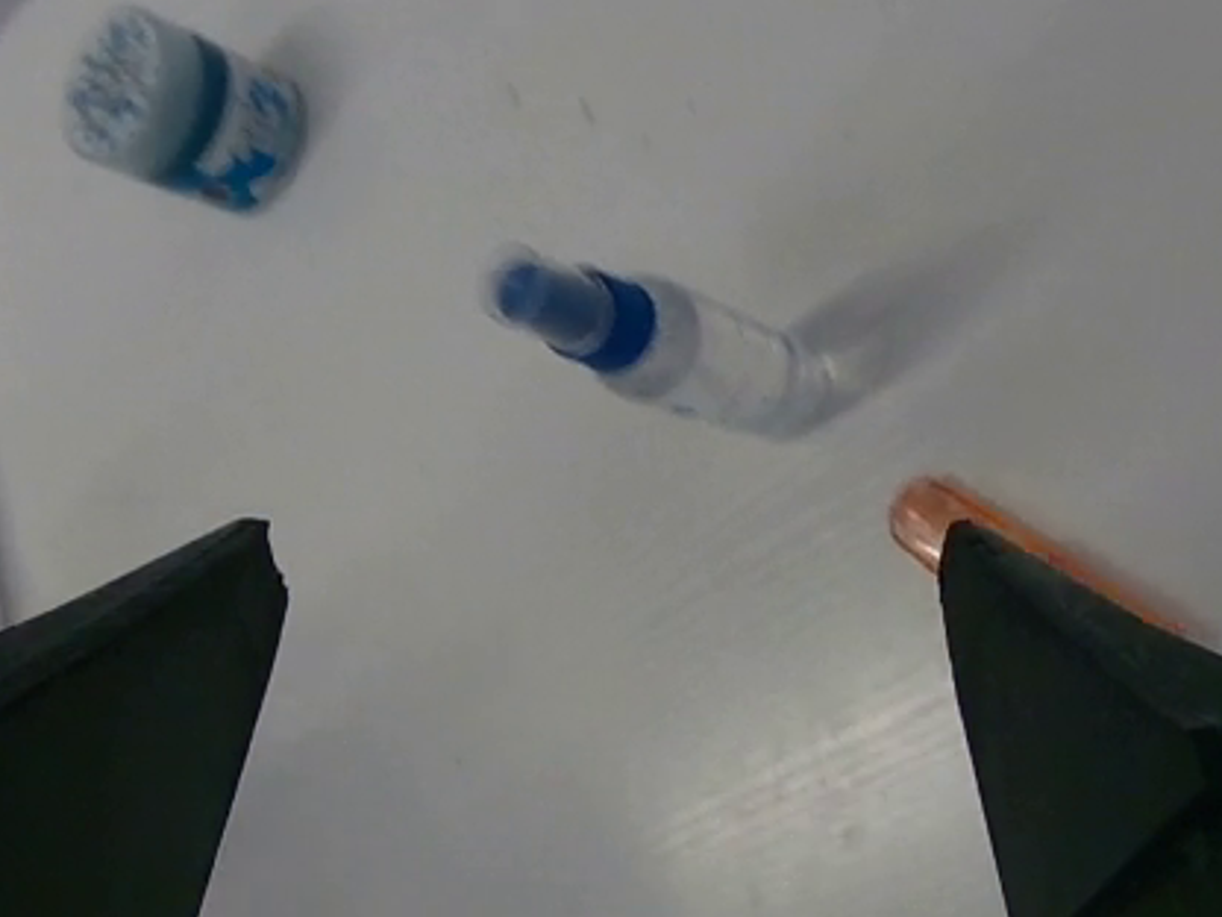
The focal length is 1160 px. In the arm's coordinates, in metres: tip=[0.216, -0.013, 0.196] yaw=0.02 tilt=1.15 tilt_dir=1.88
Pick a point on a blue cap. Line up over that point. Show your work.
Blue cap: pixel (588, 315)
Where the gripper would land: (1021, 594)
Gap right in the picture: about -0.059 m
Gap up in the picture: about 0.057 m
Picture right, in the arm's axes = (cos(yaw), sin(yaw)) = (cos(0.02), sin(0.02)) = (1.000, 0.020)
Picture up, in the arm's axes = (-sin(yaw), cos(yaw)) = (-0.020, 1.000)
Move = gap right * picture right + gap up * picture up = -0.059 * (1.000, 0.020) + 0.057 * (-0.020, 1.000) = (-0.060, 0.056) m
Target = tip + move = (0.216, -0.013) + (-0.060, 0.056) = (0.156, 0.043) m
Length of the move = sqrt((-0.060)^2 + 0.056^2) = 0.082 m
Lined up to begin with (within 0.02 m)? 0.082 >= 0.02, so no
